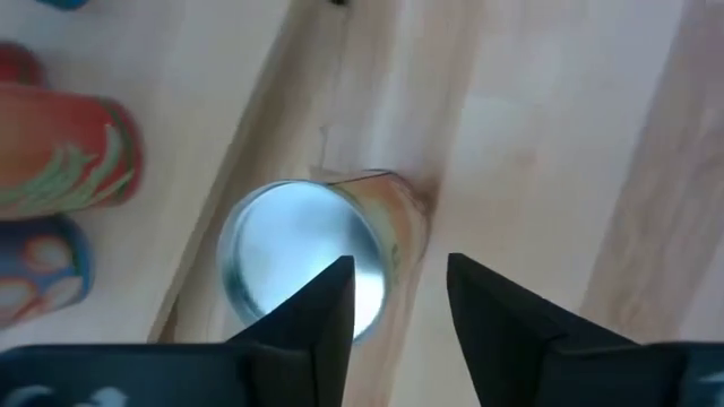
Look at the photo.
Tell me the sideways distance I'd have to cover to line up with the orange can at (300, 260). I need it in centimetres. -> 3.3 to the left
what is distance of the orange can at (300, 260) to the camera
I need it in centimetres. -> 12.6
